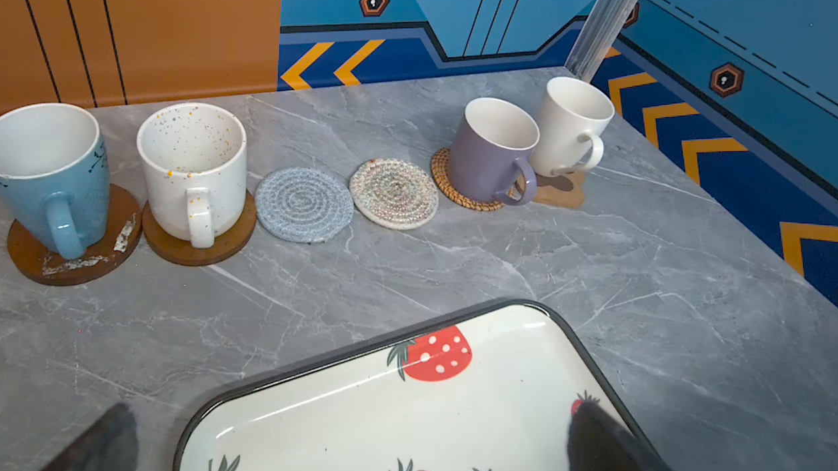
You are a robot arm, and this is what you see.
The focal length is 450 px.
- Jaw opening for the speckled white cup seen at <191, 139>?
(A) 0.231 m
(B) 0.136 m
(C) 0.080 m
- (C)
- What distance is the light blue mug from the camera at?
(A) 0.193 m
(B) 0.381 m
- (B)
- Give the depth of the speckled white cup seen at <191, 139> relative to the camera.
(A) 1.028 m
(B) 0.435 m
(C) 1.580 m
(D) 0.668 m
- (B)
- If I'm looking through this camera, how far away is the chipped brown disc coaster seen at <39, 264>?
(A) 0.390 m
(B) 0.256 m
(C) 0.596 m
(D) 0.909 m
- (A)
